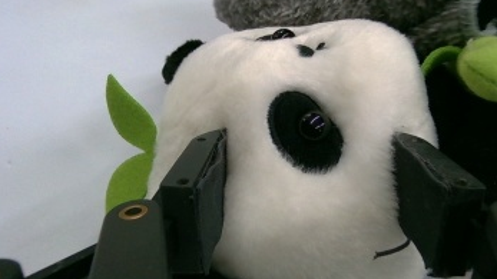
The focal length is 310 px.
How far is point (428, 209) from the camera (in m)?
0.073
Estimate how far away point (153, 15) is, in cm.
25.2
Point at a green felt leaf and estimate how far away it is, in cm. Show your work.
Location: (131, 118)
Edges: (116, 126), (139, 104)
Apparent span = √((139 − 116)² + (126 − 104)²) = 32 px
Actual span ≈ 1.7 cm
Depth = focal length × actual span / apparent span = 310 × 1.7 / 32 = 16.5 cm
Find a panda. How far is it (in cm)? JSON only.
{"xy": [311, 92], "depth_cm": 9.4}
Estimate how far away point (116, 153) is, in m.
0.169
